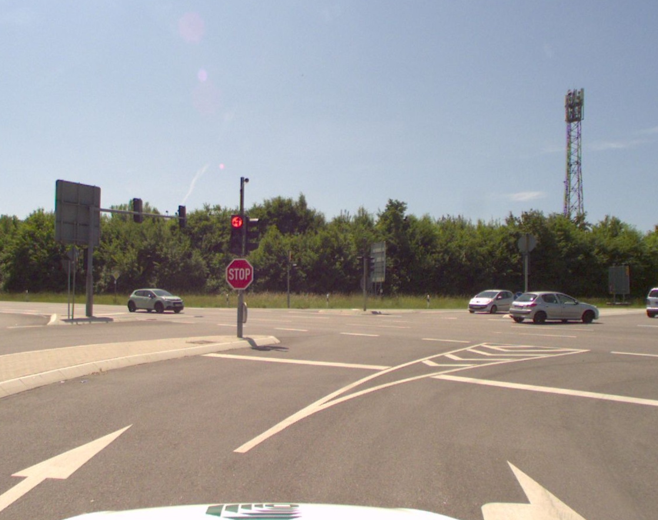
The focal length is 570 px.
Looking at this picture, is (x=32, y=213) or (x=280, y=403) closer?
(x=280, y=403)

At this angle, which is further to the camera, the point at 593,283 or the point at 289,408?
the point at 593,283

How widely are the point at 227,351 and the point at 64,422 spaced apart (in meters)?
7.78

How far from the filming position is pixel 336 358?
12965 mm

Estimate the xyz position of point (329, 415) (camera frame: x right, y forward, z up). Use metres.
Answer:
(-0.04, 6.91, -1.85)

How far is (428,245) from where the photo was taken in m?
65.2

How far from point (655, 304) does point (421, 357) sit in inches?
987

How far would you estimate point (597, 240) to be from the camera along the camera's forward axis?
68.8 meters

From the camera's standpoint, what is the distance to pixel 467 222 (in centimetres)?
7324

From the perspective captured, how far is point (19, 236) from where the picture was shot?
60.2 m

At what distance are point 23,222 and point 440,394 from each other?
2743 inches

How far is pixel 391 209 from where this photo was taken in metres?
68.1

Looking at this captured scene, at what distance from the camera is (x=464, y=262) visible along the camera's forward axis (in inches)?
2502

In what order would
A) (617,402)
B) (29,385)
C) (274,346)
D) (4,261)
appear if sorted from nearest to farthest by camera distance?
1. (29,385)
2. (617,402)
3. (274,346)
4. (4,261)

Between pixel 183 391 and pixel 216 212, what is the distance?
64431 mm

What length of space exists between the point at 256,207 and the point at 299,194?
224 inches

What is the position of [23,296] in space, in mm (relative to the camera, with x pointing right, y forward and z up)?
(-32611, 56215, -3682)

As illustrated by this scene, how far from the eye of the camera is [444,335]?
803 inches

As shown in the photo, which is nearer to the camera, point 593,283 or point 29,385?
point 29,385

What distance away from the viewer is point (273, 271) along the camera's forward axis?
193 feet

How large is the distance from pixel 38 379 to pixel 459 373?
7.49 m

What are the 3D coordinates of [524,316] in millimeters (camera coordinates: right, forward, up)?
(8337, 26728, -2482)

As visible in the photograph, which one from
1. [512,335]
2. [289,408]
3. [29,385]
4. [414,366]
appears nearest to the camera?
[289,408]
